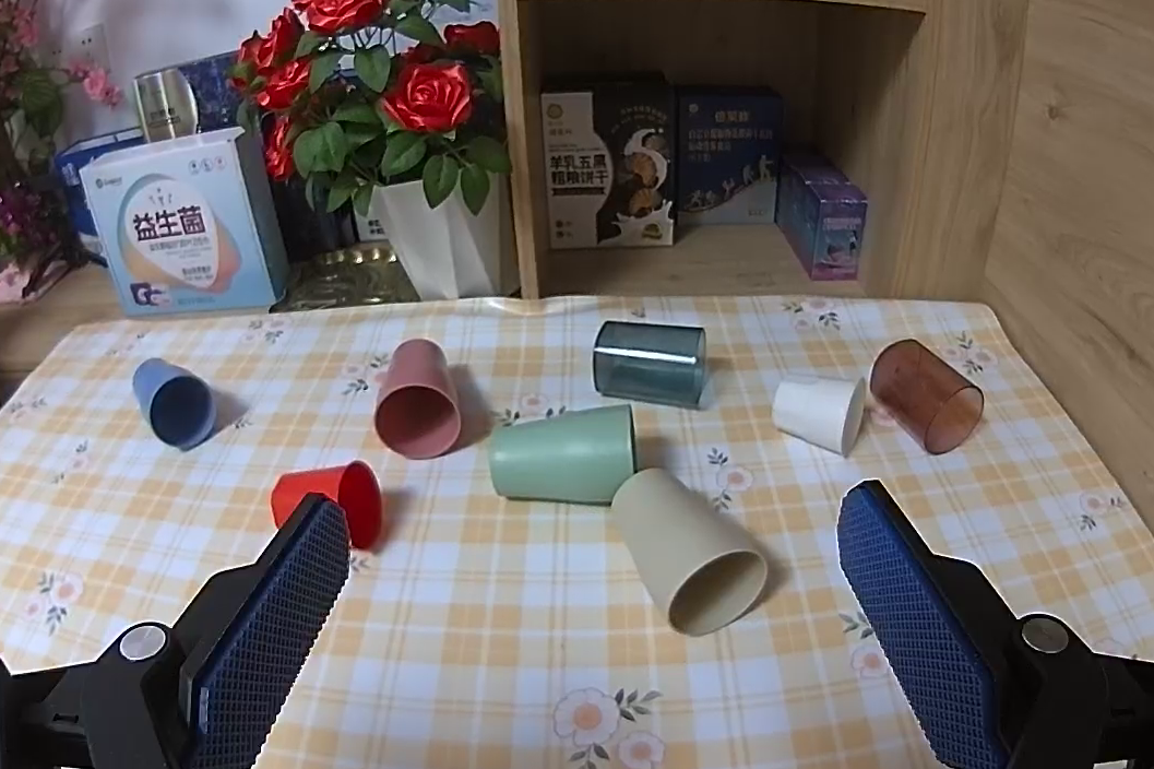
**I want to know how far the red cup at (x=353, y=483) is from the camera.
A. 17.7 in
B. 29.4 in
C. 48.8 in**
A

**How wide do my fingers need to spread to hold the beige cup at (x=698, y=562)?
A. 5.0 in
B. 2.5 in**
B

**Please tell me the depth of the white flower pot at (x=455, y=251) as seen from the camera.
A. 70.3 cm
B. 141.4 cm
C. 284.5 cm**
A

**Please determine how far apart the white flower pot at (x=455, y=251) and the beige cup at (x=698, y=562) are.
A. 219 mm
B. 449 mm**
B

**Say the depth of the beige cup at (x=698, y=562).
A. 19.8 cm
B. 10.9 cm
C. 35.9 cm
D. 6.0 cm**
C

